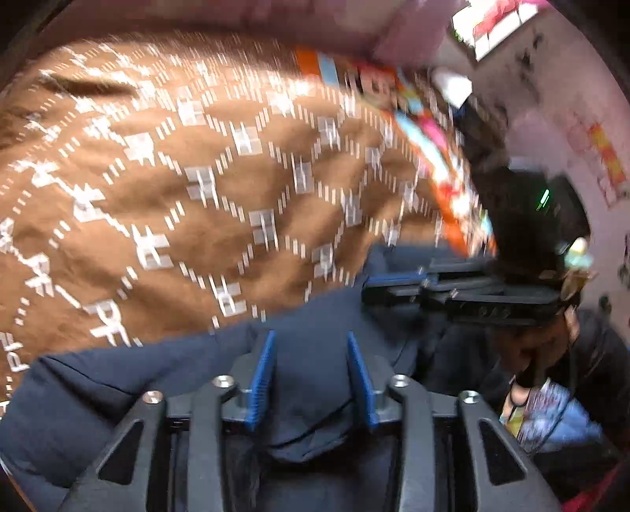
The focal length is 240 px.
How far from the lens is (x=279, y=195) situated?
233 millimetres

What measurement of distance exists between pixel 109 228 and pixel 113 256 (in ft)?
0.08

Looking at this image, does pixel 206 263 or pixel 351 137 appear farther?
pixel 351 137

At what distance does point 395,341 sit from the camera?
0.16m

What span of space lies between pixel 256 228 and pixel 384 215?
164 mm

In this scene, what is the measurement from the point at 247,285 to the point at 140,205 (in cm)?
12.1

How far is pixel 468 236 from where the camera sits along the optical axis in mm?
551

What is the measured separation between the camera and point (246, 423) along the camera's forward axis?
6.5 centimetres

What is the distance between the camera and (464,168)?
0.75 m

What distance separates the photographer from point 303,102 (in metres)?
0.26

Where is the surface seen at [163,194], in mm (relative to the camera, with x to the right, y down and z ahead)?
(-127, -69, 174)

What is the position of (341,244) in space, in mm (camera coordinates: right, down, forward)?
(34, -33, 265)

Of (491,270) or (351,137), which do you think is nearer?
(491,270)

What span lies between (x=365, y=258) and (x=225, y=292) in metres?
0.16

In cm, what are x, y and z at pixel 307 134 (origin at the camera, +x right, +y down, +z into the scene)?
(-0.4, -16.4, 25.0)

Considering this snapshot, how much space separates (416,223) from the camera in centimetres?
31.1

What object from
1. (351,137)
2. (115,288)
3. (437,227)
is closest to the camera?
(115,288)

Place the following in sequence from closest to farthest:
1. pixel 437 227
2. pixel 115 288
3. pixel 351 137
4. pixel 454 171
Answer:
pixel 115 288 → pixel 351 137 → pixel 437 227 → pixel 454 171

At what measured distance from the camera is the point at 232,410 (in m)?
0.07

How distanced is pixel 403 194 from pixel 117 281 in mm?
339

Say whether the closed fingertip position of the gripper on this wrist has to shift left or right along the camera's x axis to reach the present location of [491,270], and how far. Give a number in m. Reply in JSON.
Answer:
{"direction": "right", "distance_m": 0.134}

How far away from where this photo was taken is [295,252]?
23.8 centimetres

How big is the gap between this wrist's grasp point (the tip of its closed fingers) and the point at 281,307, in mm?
101

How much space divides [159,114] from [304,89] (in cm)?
20.2

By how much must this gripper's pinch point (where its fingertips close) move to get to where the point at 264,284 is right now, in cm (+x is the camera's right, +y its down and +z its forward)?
(-4.2, -2.6, 9.0)

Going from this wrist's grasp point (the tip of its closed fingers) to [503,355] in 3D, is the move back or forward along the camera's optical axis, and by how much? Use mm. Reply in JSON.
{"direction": "back", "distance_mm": 20}

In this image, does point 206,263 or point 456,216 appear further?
point 456,216
